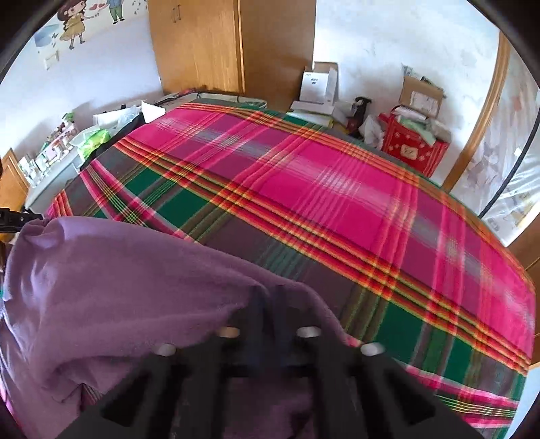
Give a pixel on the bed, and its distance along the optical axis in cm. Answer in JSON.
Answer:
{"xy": [338, 186], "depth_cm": 18.7}

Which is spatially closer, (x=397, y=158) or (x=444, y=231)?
(x=444, y=231)

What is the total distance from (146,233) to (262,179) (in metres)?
0.115

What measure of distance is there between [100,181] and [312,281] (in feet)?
0.945

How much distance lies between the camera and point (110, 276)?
12.6 centimetres

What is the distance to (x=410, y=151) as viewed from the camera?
66.9 centimetres

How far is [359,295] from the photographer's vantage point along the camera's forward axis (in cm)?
13.1

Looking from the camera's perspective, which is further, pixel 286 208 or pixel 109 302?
pixel 286 208

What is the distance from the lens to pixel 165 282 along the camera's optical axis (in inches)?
5.03

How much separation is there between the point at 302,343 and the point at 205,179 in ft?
0.569

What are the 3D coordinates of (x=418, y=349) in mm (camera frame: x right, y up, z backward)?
(110, -82, -104)

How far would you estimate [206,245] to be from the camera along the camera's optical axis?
0.502 ft

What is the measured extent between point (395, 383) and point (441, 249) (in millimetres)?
164

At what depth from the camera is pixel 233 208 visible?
17.3 centimetres

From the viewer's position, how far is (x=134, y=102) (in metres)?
0.933

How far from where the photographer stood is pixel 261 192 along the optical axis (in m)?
0.183

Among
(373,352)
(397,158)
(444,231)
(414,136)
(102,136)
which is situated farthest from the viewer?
(397,158)

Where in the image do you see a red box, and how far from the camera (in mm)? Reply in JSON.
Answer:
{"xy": [412, 145], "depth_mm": 643}

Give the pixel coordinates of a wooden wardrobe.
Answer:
(203, 44)

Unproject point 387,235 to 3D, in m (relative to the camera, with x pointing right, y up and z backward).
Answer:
(0.103, 0.001, -0.157)
